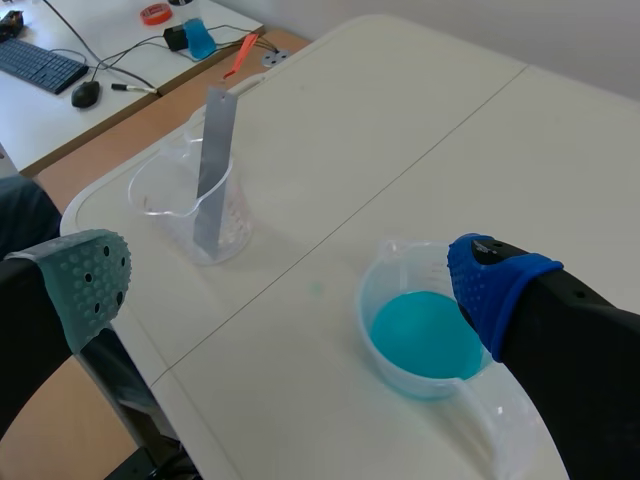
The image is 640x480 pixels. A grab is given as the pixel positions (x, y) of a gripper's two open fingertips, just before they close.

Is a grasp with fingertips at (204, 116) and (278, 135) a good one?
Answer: No

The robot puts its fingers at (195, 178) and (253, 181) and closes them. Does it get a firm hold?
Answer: Yes

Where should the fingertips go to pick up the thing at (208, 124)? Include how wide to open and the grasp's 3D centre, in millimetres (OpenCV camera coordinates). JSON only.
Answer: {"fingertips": [[183, 166], [254, 191]], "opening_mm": 79, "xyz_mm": [-93, -51, 335]}

